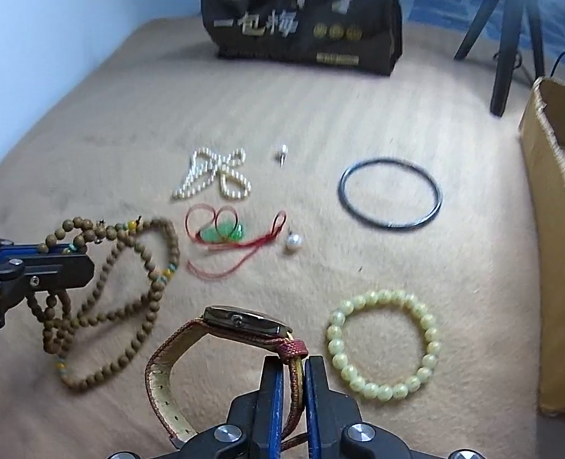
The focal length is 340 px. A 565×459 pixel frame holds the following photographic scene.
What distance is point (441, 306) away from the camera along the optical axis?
17.1cm

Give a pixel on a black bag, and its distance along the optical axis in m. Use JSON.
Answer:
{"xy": [300, 6], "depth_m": 0.319}

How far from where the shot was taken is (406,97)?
0.986ft

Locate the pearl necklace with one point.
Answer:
[212,175]

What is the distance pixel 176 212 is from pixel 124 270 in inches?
2.21

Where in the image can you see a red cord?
(226, 234)

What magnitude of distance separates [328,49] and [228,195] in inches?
8.41

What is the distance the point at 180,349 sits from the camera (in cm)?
11.9

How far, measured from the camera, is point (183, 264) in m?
0.212

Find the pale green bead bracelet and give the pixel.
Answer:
[382,345]

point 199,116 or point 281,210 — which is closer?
point 281,210

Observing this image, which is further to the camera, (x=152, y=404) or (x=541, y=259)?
(x=541, y=259)

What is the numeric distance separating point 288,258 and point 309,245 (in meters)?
0.015

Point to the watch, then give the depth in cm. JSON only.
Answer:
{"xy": [244, 324], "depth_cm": 10.9}

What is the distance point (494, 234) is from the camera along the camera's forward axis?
19.3cm

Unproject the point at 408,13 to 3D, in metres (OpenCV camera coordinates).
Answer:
(0.224, -0.407, 0.513)

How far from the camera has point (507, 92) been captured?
0.276 metres

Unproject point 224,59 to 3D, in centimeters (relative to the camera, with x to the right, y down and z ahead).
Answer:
(-7.5, -22.2, 40.3)

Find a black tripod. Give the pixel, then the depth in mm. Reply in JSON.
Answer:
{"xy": [507, 29], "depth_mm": 244}

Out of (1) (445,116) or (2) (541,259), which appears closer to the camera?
(2) (541,259)

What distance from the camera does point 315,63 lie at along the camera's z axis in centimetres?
36.0

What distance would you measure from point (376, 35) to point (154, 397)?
1.151ft

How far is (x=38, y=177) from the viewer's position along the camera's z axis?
31.6 centimetres
